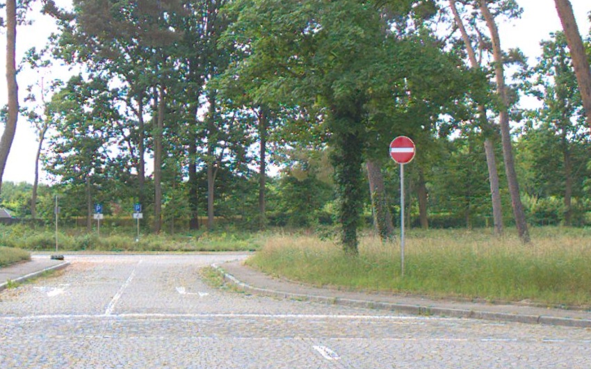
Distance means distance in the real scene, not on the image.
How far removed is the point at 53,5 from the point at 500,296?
94.0ft

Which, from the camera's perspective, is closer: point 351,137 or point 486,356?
point 486,356

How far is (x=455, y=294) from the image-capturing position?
2297cm

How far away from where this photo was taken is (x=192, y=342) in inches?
565

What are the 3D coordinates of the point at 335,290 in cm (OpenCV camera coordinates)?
(92, 234, 2600)

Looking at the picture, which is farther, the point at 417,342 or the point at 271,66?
the point at 271,66

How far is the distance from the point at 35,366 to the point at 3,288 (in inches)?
641

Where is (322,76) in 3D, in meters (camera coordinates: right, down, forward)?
(0.68, -2.57, 28.36)

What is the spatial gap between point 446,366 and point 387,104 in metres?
21.3

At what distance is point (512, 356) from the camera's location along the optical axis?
13.4 m

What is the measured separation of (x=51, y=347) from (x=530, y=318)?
956cm

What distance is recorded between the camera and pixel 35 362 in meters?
12.0

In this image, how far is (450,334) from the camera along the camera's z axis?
1629 centimetres

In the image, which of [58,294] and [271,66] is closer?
[58,294]

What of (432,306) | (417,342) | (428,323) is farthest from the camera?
(432,306)

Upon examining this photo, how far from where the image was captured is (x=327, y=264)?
94.8 feet

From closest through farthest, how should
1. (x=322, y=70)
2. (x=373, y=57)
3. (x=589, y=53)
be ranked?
(x=373, y=57) < (x=322, y=70) < (x=589, y=53)

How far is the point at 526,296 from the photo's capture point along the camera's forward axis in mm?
21725

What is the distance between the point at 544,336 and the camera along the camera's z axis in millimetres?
15937

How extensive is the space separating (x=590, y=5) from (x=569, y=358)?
2107 cm

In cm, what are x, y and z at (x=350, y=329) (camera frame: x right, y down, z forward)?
(82, 209, 1701)

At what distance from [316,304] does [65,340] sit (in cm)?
878

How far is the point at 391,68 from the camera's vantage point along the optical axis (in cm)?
2688
